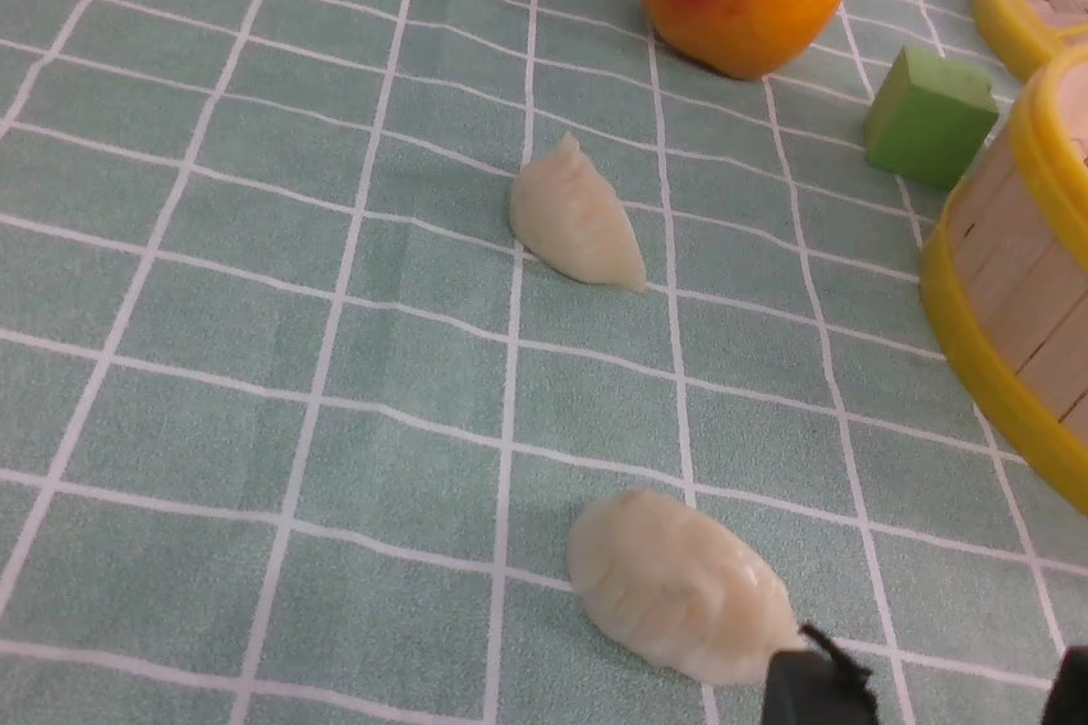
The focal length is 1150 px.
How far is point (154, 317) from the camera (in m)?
0.283
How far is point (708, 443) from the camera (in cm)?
30.6
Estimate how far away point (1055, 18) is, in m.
0.572
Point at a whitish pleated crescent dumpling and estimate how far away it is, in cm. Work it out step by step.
Position in the image: (675, 587)
Opposite edges: (644, 660), (724, 527)
Size in pixels = sqrt((724 - 644)^2 + (660 - 527)^2) = 155 px
Physical size: about 3.6 cm
Distance = focal length * physical size / size in pixels = 1150 * 3.6 / 155 = 26.7 cm
